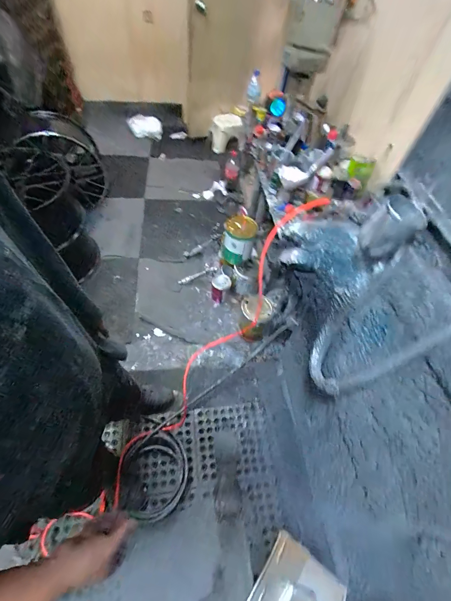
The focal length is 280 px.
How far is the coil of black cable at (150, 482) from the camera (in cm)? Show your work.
Endpoints: (154, 434), (154, 522)
True size: about 35.6 cm
Size in the image = 522 - 434 = 88 px
Distance = focal length * true size / size in the image = 280 * 35.6 / 88 = 113.3 cm
